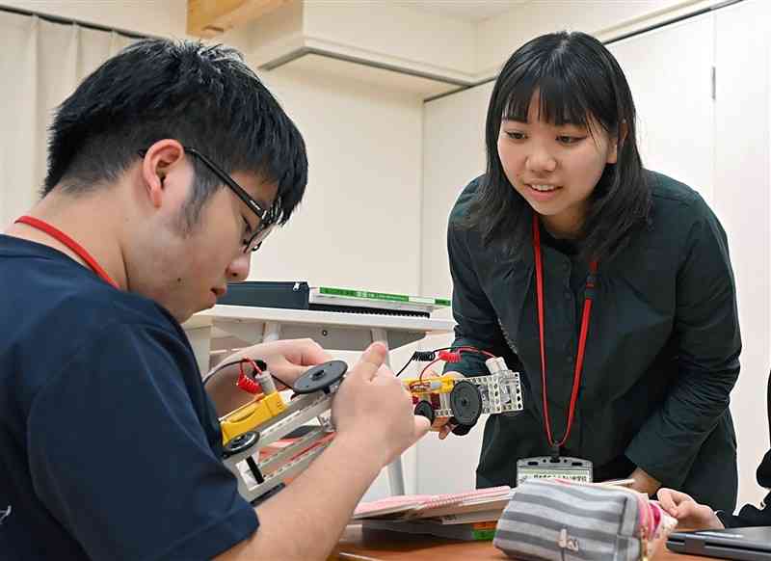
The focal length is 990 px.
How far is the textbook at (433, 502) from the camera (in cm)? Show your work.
Edge pixels: (354, 513), (509, 498)
Actual size ≈ 16.6 cm
Size in the image = sqrt((509 - 354)^2 + (513 - 498)^2) = 156 px
Depth = focal length * actual size / size in the image = 990 * 16.6 / 156 = 105.3 cm
